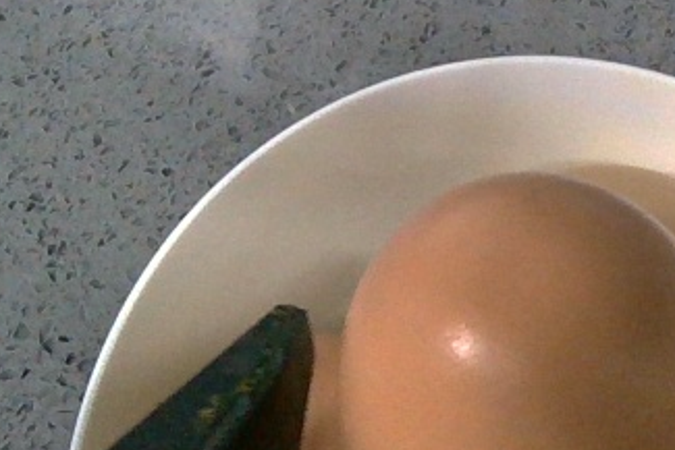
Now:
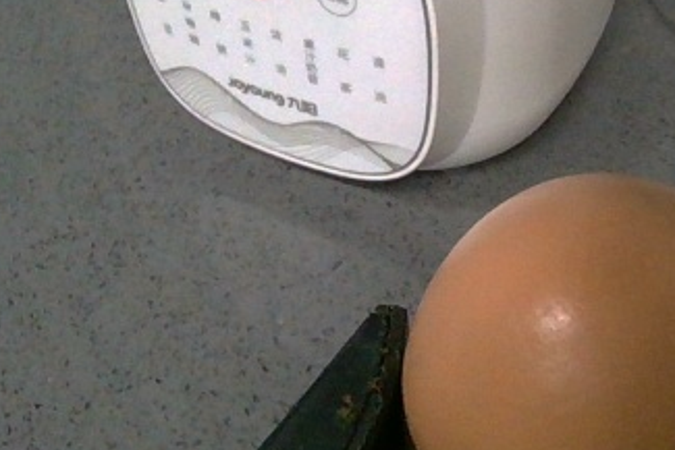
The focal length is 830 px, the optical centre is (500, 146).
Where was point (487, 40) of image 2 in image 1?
out of view
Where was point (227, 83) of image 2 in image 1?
out of view
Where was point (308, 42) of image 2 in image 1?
out of view
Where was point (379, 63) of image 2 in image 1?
out of view
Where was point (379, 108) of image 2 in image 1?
out of view
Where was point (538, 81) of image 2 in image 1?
out of view
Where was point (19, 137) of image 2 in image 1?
out of view
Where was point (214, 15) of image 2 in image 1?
out of view
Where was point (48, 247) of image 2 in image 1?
out of view
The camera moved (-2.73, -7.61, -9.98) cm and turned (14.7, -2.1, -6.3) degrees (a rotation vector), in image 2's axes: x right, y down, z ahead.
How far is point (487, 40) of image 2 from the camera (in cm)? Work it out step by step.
Same point in image 1: out of view, so can't triangulate
Depth ≈ 32.0 cm
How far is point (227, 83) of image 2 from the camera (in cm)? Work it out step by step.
Same point in image 1: out of view, so can't triangulate
Depth ≈ 35.5 cm
